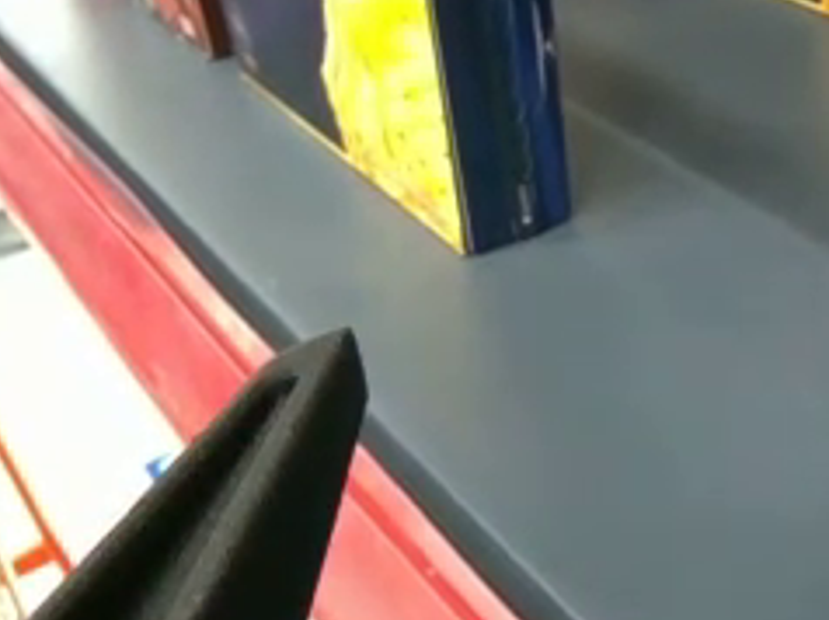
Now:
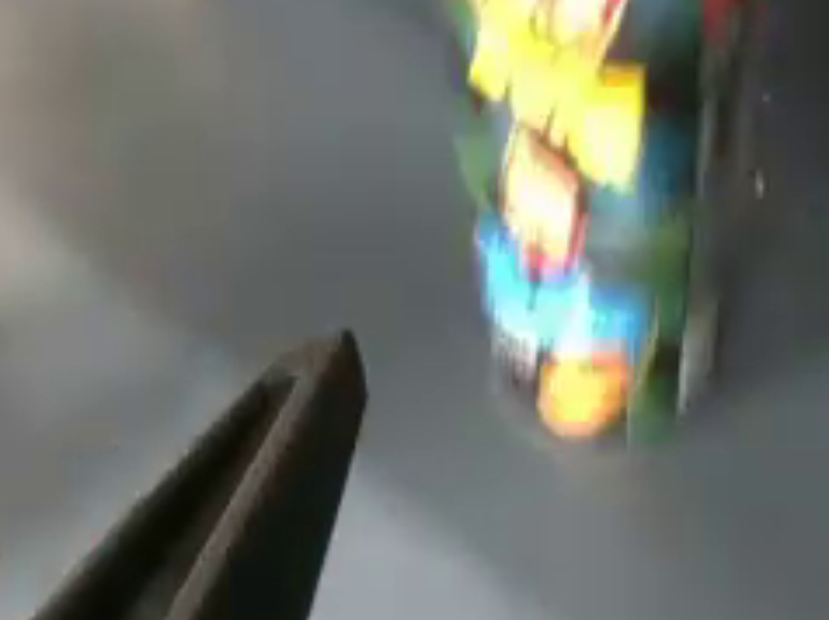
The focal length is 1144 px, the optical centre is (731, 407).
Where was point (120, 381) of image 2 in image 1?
out of view
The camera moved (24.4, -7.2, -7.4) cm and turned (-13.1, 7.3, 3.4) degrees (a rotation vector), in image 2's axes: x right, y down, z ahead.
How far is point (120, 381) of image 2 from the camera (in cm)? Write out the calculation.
Match in image 1: out of view, so can't triangulate
Depth ≈ 35.8 cm
